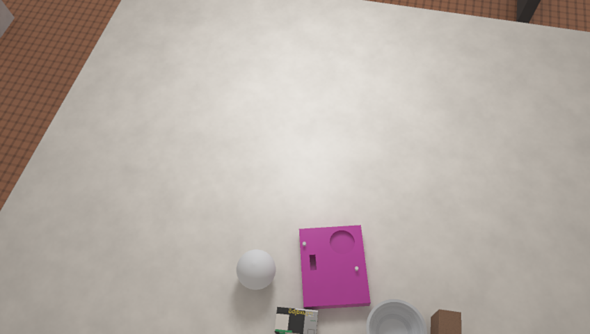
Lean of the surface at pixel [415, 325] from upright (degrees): 29
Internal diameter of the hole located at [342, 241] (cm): 4.4
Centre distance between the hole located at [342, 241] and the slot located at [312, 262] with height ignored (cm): 6.3
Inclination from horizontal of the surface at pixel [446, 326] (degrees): 0
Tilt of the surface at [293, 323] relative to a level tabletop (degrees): 0
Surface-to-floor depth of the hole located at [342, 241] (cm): 0.7
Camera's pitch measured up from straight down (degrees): 28
